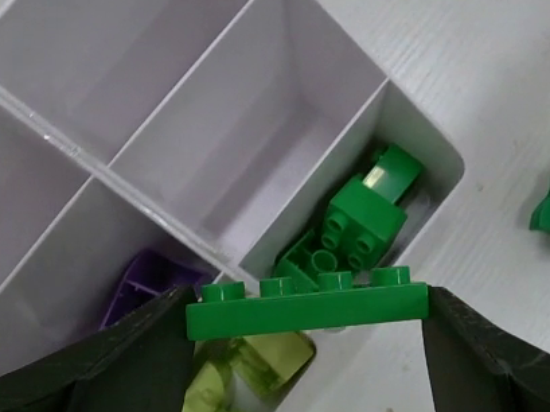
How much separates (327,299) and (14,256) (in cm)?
18.0

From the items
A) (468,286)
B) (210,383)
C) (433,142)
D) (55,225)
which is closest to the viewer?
(55,225)

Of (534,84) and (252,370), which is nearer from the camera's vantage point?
(252,370)

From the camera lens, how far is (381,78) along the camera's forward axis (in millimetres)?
203

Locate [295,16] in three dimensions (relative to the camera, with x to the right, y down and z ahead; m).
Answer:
(0.008, -0.074, 0.211)

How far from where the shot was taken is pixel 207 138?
229mm

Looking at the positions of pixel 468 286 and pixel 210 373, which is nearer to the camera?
pixel 210 373

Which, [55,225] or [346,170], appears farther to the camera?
[346,170]

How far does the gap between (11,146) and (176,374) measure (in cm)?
12.5

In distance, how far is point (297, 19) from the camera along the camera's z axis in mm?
211

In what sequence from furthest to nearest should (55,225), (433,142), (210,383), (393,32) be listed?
(393,32) > (210,383) > (433,142) > (55,225)

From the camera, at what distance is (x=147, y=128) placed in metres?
0.183

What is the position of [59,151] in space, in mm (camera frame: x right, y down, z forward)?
(-69, -17, 177)

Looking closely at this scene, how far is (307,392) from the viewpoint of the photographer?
0.879 ft

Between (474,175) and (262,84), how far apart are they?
0.125 m

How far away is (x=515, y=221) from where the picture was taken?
272mm

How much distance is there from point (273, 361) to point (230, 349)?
0.099 ft

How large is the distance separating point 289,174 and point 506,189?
0.118 metres

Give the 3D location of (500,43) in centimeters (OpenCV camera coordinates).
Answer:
(12.8, -9.2, 29.1)

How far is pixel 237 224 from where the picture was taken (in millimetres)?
285

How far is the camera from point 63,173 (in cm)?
24.6

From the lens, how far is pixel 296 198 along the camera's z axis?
198 mm

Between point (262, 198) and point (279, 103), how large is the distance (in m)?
0.051
